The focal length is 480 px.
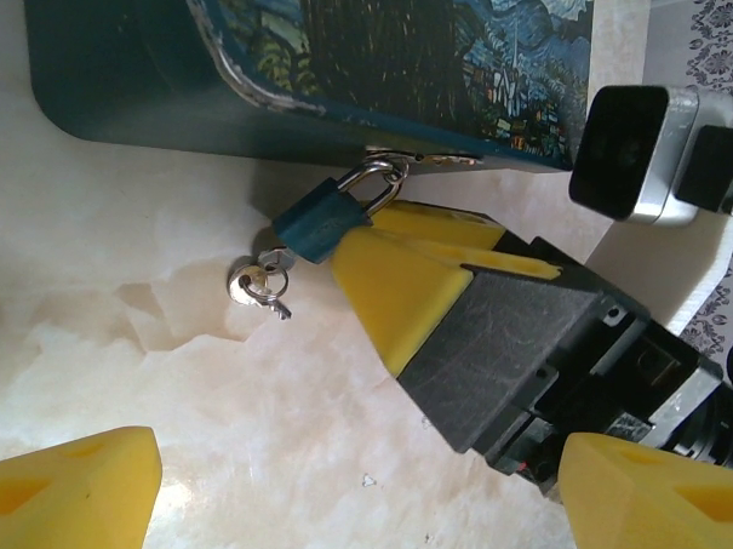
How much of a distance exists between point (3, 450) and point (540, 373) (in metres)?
0.14

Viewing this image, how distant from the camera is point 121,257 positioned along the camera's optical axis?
0.13 meters

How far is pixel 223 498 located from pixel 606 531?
0.411 ft

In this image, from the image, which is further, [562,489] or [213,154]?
[213,154]

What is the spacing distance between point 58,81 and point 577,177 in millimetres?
160

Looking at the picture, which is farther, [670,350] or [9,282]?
[670,350]

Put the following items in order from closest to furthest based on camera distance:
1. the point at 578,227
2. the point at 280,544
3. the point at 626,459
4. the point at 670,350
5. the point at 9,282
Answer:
the point at 626,459, the point at 9,282, the point at 670,350, the point at 280,544, the point at 578,227

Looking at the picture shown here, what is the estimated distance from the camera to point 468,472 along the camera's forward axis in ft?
1.00

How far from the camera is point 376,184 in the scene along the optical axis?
207 mm

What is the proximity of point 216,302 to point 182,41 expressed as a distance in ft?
0.32

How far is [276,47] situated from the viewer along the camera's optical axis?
2.79 inches

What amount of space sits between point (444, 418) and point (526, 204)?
24.8 centimetres

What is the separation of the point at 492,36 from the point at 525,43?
21 millimetres

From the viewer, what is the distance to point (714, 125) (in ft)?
0.45

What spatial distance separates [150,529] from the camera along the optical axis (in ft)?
0.46

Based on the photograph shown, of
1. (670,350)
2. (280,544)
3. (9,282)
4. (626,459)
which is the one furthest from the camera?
(280,544)

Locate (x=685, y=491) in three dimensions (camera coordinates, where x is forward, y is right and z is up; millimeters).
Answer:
(70, 47, -32)

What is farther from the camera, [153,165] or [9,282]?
[153,165]

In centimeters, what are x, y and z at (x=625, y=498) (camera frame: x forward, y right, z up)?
(7.4, 4.0, -3.5)

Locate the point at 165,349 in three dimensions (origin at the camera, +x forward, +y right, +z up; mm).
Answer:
(140, -60, -22)

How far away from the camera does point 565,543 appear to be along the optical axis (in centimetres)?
49.5

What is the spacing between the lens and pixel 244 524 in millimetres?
167

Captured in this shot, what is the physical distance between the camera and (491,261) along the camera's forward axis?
0.434 ft
